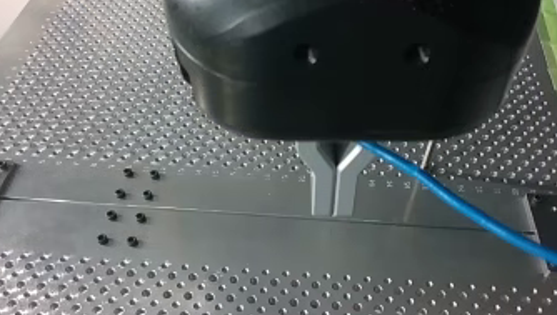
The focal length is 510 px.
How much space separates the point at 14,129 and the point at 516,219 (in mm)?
592

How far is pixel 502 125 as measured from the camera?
2.079 ft

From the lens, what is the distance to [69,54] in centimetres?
73.5

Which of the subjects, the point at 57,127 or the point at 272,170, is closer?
the point at 272,170

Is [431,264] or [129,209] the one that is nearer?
[431,264]

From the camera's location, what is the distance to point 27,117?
64.6 centimetres

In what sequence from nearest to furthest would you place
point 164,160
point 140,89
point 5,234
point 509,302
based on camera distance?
point 509,302 → point 5,234 → point 164,160 → point 140,89

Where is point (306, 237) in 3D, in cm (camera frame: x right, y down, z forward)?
(2.9, 8.3, 52.2)

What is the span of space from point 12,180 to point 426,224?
17.97 inches

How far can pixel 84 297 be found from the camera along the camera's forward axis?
0.478 meters

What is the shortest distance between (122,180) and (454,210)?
36.9cm

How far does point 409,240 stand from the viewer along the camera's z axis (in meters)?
0.518

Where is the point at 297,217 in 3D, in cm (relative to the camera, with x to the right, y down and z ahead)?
(2.1, 6.4, 53.9)

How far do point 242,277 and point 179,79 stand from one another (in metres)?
0.321

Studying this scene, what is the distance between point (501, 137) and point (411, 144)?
11.4cm

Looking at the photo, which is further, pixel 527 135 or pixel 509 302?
pixel 527 135

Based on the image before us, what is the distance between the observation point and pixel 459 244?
515 millimetres

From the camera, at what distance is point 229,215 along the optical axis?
54.2 cm

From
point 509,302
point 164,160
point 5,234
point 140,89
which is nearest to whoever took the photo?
point 509,302

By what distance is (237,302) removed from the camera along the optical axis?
0.473m

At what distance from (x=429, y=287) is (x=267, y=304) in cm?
15.7

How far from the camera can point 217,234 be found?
525mm

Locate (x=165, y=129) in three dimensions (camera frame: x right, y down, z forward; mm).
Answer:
(-139, -35, 633)
